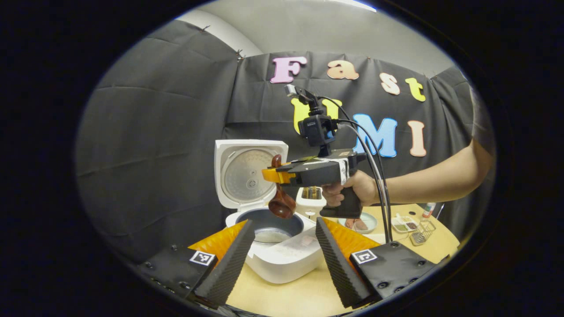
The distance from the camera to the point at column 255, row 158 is 45 cm.
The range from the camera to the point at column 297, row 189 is 99 cm.
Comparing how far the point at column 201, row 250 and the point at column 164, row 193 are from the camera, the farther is the point at column 164, row 193.
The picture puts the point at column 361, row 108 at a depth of 83 cm.
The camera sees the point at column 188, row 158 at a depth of 76 cm.
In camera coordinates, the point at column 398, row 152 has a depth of 77 cm.
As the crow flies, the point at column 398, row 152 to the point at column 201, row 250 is 115 cm.
